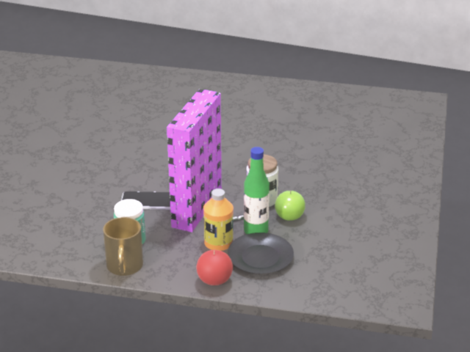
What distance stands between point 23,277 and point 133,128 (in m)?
0.68

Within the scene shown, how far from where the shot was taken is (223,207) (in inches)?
91.49

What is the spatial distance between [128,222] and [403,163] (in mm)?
812

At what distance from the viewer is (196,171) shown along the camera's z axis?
2376 mm

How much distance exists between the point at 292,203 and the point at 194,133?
31.3cm

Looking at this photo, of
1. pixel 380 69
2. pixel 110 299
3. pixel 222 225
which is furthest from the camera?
pixel 380 69

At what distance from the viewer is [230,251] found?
2.35 meters

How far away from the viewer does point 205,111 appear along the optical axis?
2355mm

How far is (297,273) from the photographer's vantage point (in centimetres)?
230.6

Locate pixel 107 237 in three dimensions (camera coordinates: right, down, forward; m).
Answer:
(-0.288, 0.139, 2.252)

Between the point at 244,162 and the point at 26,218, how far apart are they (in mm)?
606

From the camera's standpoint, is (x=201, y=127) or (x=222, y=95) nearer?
(x=201, y=127)

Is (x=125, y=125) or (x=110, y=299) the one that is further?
(x=110, y=299)

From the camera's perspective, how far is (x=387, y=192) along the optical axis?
2.58 metres

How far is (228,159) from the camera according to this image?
2.71 meters

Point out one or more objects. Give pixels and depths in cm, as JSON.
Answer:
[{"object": "mug", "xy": [123, 246], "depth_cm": 225.1}, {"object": "phone", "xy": [150, 199], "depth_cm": 253.8}]

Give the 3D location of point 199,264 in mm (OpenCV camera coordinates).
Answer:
(-80, 199, 2242)

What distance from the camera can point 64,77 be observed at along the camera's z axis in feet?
10.19
